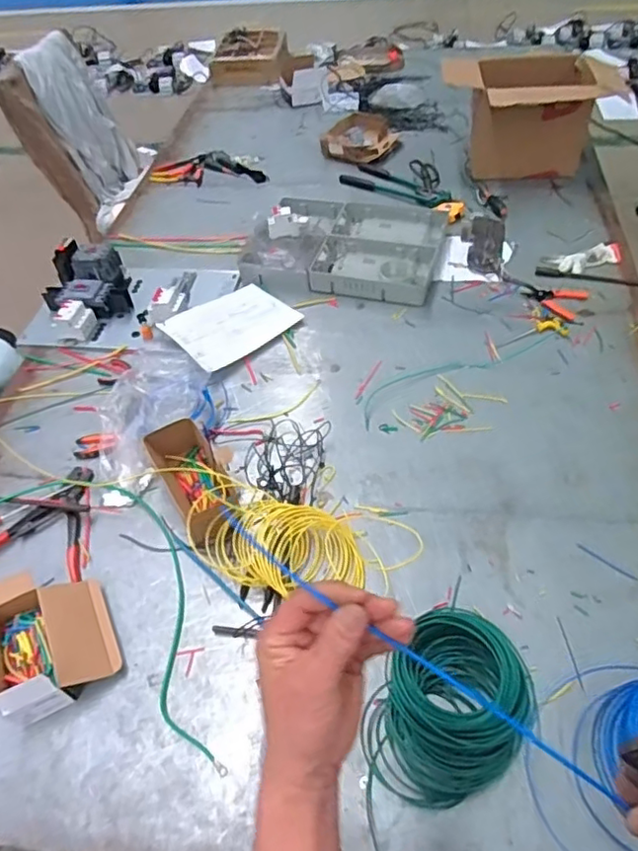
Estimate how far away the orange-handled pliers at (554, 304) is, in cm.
148.5
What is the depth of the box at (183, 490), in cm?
114.6
